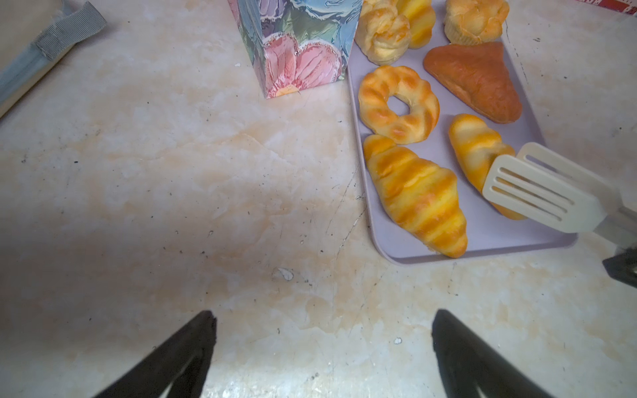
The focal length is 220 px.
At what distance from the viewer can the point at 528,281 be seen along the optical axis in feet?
0.851

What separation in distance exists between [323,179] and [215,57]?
20.2 cm

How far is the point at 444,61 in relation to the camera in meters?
0.305

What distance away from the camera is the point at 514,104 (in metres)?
0.298

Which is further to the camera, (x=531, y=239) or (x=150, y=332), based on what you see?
(x=531, y=239)

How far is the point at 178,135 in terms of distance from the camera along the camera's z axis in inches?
9.70

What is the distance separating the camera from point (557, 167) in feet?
0.754

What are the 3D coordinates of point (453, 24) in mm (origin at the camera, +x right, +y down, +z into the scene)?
(191, -239, 332)

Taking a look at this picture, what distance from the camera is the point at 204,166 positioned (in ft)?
0.790

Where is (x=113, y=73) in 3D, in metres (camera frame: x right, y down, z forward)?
(-0.240, -0.131, 0.256)

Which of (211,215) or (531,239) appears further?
(531,239)

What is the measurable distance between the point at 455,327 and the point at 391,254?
16.5 centimetres

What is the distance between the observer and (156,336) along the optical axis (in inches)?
7.55

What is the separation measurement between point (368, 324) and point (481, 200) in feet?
0.647

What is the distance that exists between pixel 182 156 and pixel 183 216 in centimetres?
6.3

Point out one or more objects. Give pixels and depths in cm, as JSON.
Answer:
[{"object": "bag", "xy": [303, 45], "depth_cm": 23.8}, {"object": "croissant", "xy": [413, 196], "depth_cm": 21.8}, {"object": "small roll", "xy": [472, 148], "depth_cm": 25.5}, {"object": "bread", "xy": [372, 113], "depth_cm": 26.4}]

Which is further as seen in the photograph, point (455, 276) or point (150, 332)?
point (455, 276)

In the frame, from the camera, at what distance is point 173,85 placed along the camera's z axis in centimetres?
26.3
